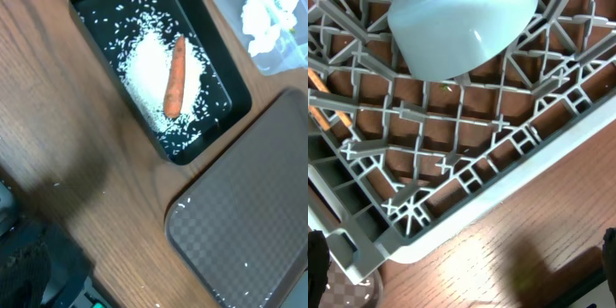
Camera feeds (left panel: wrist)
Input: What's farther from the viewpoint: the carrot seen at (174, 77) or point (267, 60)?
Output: Point (267, 60)
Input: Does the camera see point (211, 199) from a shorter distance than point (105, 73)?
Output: No
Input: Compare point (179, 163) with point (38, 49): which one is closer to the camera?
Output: Point (38, 49)
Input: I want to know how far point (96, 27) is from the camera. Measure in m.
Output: Roughly 0.382 metres
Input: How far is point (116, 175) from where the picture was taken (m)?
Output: Roughly 0.390 metres
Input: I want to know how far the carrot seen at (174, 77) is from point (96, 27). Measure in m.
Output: Roughly 0.125 metres
